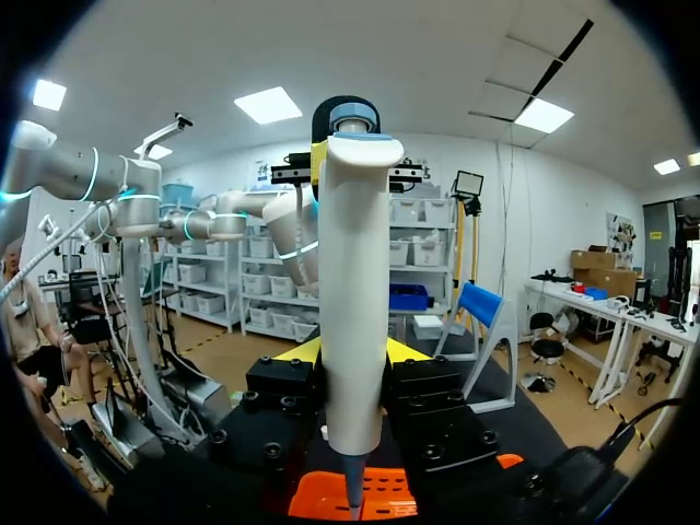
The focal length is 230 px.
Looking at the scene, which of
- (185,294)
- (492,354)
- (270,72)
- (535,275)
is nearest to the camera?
(270,72)

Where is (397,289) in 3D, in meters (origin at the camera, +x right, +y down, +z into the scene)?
(0.482, 0.380, 2.546)

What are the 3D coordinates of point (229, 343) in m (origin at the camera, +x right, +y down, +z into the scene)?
(-1.410, 0.996, 2.184)

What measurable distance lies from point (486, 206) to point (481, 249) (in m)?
0.556

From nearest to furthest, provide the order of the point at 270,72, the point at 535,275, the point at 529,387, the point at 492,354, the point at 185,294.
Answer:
the point at 529,387
the point at 270,72
the point at 492,354
the point at 535,275
the point at 185,294

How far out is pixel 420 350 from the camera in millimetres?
755

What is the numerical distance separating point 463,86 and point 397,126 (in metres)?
1.089

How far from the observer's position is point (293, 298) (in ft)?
7.961

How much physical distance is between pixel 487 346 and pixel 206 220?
3.108 ft

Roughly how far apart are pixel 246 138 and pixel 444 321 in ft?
11.246

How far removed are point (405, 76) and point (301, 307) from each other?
2.698 m

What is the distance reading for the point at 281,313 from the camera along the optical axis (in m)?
2.523

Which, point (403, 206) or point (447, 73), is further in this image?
point (403, 206)

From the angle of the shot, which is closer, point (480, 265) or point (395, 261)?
point (395, 261)

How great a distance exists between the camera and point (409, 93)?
1.815 meters

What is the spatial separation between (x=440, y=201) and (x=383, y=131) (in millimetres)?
1326

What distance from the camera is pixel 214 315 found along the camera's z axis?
8.824ft

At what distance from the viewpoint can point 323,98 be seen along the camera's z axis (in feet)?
6.501

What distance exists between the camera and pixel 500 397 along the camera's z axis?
1.345 feet

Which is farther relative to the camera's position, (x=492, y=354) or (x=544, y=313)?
(x=492, y=354)

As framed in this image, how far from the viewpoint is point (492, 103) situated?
5.459 ft

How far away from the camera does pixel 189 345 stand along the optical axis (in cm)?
195.4

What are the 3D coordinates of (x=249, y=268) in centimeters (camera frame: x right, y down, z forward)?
(-144.4, 18.0, 295.6)
